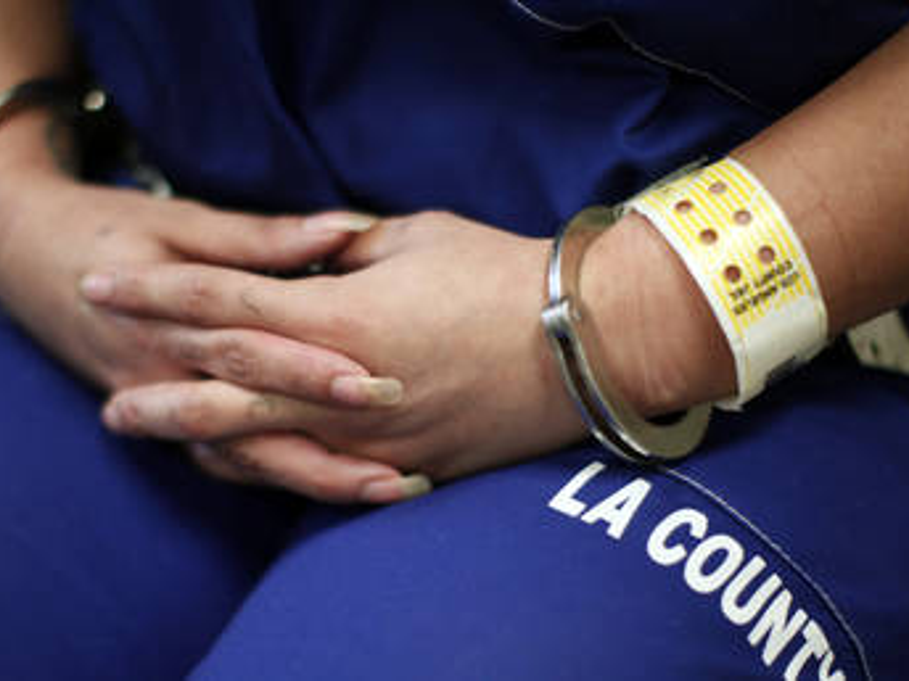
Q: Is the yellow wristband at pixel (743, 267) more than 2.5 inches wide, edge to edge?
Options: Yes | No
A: No
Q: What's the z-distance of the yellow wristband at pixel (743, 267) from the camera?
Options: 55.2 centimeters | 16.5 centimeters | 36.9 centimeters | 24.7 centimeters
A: 36.9 centimeters
